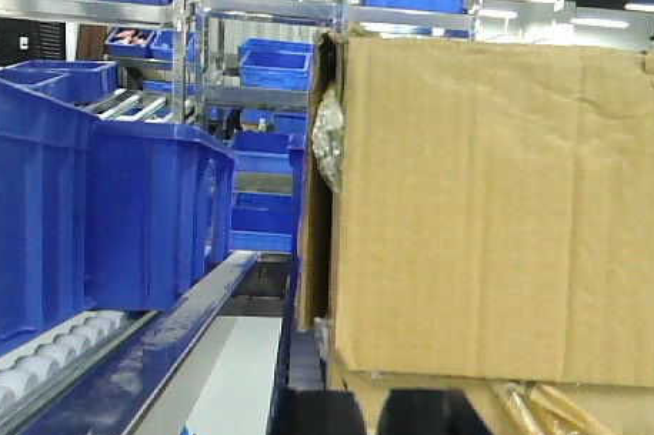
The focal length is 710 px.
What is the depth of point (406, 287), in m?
0.322
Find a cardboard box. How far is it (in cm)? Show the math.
Location: (563, 218)
Endpoints: (562, 401), (572, 47)
Apparent span = sqrt((572 - 562)^2 + (401 - 47)^2) = 354 px
Actual span: about 16.0 cm
Distance from the camera = focal length * actual span / apparent span = 710 * 16.0 / 354 = 32.1 cm
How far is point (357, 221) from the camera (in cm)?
32.2
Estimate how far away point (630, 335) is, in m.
0.320
